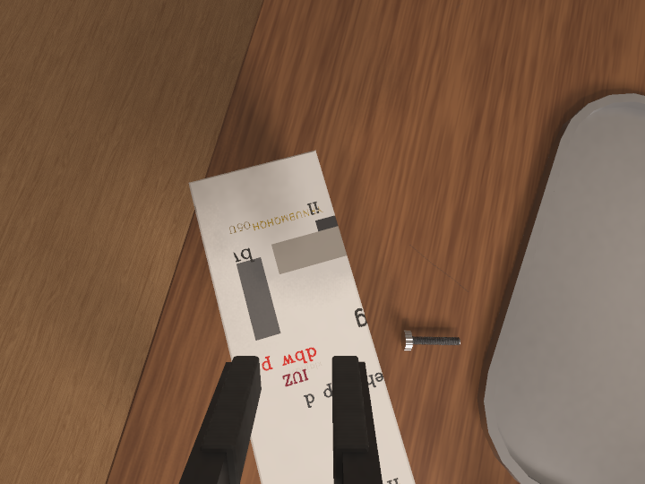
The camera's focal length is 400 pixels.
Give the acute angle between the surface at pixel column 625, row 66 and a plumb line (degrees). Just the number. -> 90
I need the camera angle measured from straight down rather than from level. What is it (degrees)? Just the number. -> 10
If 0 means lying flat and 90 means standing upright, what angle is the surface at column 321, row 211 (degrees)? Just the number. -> 0
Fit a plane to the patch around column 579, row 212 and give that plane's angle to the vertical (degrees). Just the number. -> 90
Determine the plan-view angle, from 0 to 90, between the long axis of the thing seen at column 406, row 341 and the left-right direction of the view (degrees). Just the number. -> 1
